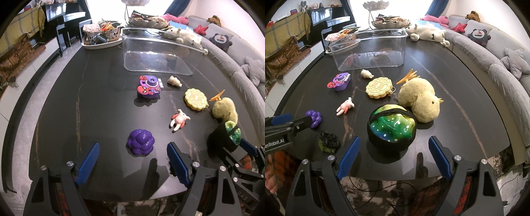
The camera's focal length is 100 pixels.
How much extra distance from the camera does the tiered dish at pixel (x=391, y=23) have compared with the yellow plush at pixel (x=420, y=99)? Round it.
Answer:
0.32 m
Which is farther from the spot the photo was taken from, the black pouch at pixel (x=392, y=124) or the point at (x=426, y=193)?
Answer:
the point at (x=426, y=193)
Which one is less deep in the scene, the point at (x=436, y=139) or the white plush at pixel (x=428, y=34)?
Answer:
the point at (x=436, y=139)
